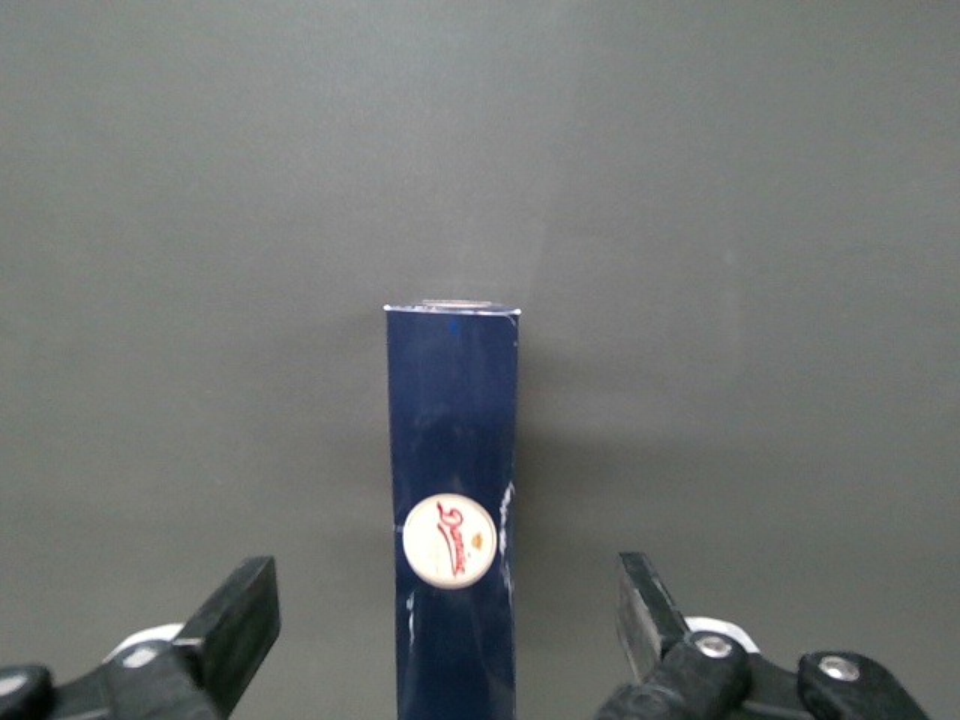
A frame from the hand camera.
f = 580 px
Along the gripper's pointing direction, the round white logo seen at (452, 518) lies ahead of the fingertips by 3.6 cm.
